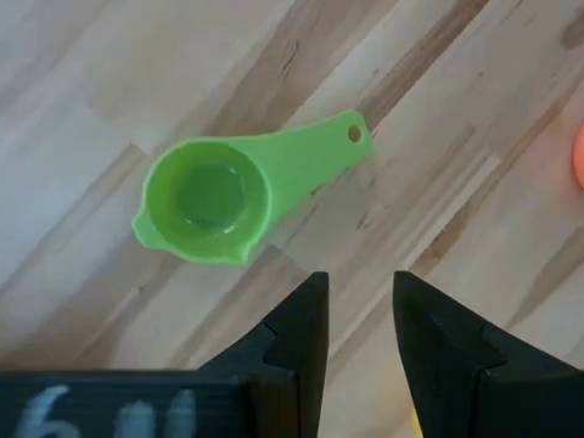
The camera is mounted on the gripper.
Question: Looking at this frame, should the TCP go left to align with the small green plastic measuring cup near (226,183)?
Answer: Yes

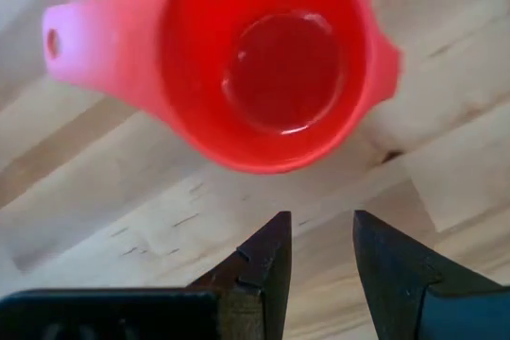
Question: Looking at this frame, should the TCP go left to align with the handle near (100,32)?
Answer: Yes

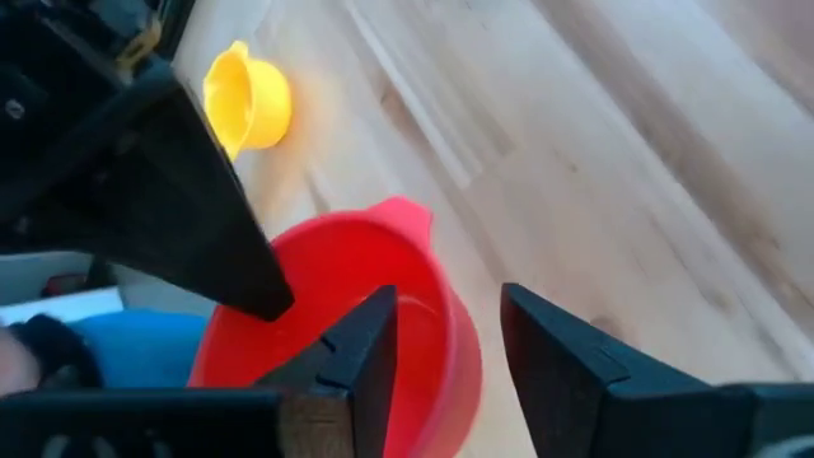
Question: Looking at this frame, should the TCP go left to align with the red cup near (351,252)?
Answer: Yes

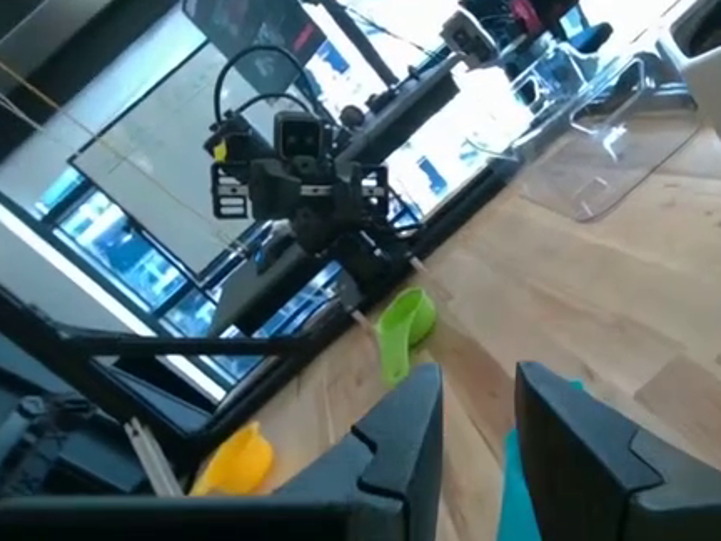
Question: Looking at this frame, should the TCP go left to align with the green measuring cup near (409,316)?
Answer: Yes

